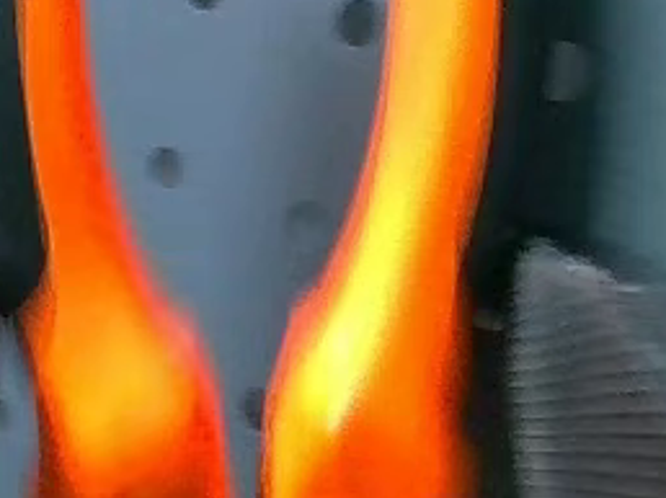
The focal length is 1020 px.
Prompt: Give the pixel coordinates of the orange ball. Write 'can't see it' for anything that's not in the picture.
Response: can't see it

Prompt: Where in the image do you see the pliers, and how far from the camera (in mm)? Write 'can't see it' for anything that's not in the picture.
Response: 365,411, 86 mm

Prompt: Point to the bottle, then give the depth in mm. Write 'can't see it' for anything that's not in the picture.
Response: can't see it

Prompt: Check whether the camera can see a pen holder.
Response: no

